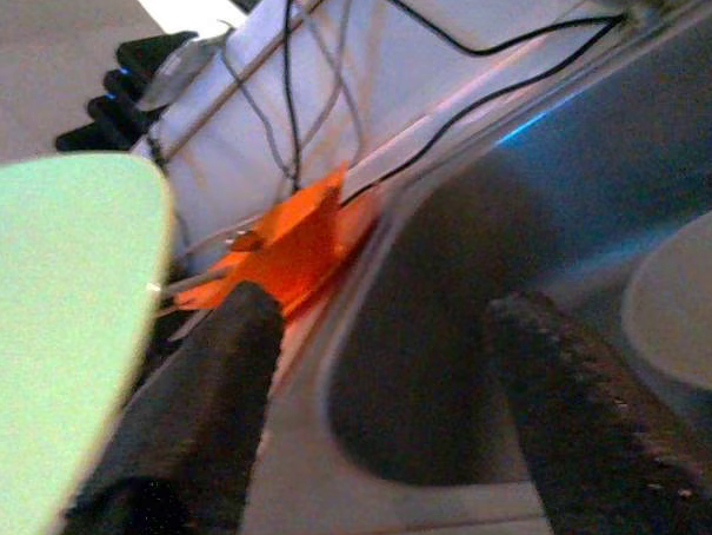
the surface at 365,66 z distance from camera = 19.2in.
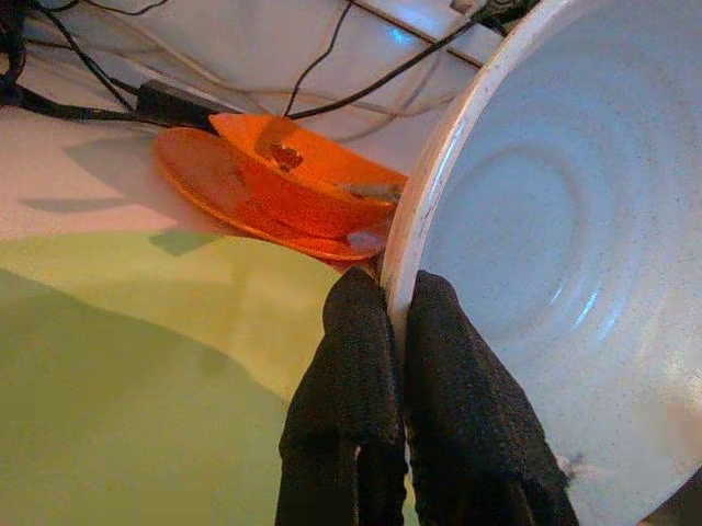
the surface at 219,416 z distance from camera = 6.9in.
